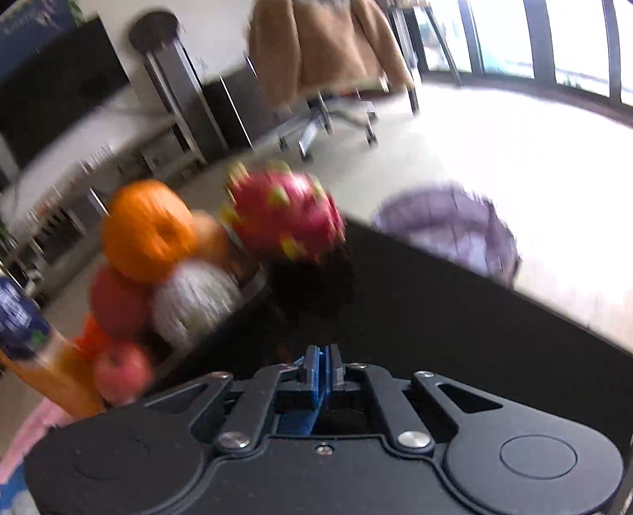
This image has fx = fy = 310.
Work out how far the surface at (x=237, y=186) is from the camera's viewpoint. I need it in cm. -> The distance from the camera to the surface at (x=237, y=186) is 29.2 cm.
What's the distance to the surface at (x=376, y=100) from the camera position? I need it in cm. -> In camera coordinates, the surface at (x=376, y=100) has a depth of 192.2 cm.
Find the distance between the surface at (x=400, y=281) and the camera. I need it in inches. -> From the viewpoint of this photo, the surface at (x=400, y=281) is 10.9 in away.
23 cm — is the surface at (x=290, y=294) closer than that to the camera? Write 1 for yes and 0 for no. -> 0
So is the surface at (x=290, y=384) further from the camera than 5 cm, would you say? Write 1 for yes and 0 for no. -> 1
